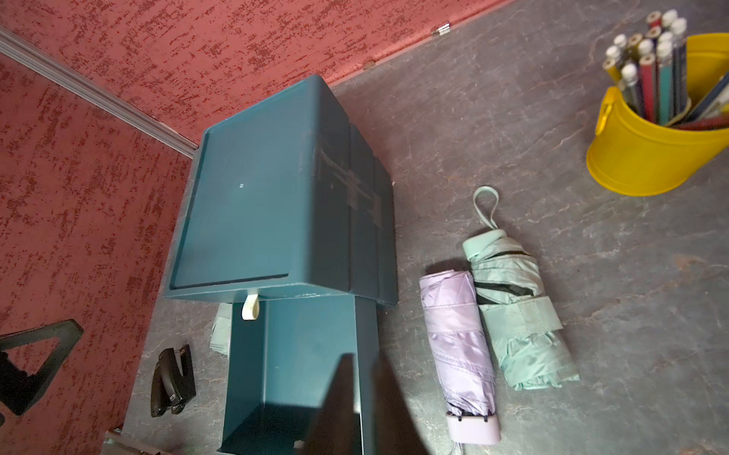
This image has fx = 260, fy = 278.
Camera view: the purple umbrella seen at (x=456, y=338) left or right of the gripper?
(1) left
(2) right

2

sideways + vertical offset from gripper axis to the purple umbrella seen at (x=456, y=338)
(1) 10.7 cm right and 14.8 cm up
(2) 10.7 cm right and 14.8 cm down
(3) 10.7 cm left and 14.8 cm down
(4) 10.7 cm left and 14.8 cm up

2

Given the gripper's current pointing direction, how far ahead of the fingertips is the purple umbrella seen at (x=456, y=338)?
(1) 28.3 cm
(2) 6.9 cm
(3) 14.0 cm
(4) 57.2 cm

3

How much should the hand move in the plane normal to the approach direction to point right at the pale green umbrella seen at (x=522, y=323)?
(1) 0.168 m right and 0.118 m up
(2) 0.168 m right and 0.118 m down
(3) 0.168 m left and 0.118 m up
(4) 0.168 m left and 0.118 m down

2

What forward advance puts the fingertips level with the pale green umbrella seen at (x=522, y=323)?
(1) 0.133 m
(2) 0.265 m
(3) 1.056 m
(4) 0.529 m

1

